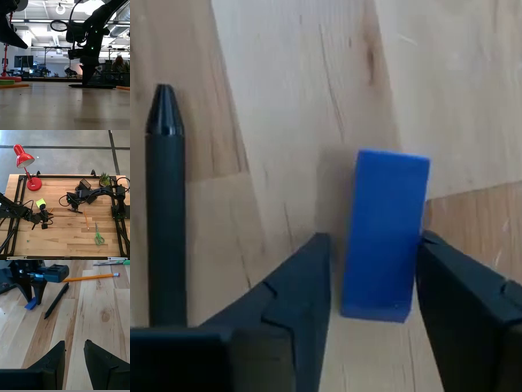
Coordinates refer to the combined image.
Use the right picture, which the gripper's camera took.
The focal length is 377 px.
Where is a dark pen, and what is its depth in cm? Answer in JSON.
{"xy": [165, 208], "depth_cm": 10.0}
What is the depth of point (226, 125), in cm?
10.4
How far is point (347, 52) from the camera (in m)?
0.102
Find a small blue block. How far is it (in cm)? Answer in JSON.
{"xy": [383, 233], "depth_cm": 9.5}
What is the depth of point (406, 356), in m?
0.117
